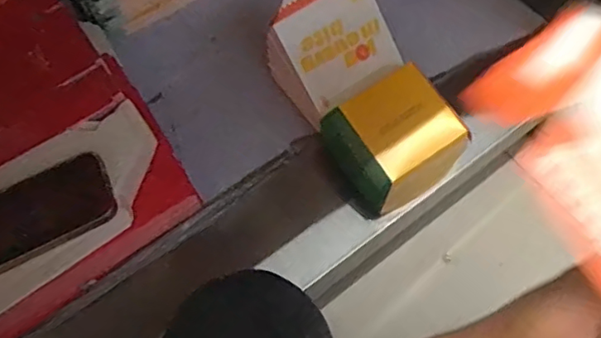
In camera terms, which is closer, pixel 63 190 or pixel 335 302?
pixel 63 190

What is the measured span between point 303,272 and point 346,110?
0.538ft

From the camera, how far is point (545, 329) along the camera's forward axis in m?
0.266

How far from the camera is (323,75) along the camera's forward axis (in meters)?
0.569

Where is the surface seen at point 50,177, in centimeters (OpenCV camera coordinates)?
(-23.8, 0.6, 57.5)

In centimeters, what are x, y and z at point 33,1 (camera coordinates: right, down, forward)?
(-31.5, -20.1, 69.0)

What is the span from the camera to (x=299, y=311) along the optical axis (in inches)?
21.04

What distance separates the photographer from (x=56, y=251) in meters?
0.549

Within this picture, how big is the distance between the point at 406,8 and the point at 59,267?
606 mm

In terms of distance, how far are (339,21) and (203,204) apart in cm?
23.7

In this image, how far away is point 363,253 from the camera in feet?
1.944

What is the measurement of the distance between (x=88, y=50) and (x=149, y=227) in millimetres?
268

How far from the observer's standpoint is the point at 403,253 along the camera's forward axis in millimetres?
751

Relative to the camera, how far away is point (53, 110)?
1.990 feet

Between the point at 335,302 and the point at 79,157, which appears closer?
the point at 79,157

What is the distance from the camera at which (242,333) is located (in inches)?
20.77

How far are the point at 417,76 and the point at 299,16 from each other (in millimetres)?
128

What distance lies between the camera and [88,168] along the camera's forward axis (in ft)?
1.879

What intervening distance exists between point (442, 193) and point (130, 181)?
12.66 inches

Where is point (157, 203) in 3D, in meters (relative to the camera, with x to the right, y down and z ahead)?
(-0.142, 0.032, 0.597)
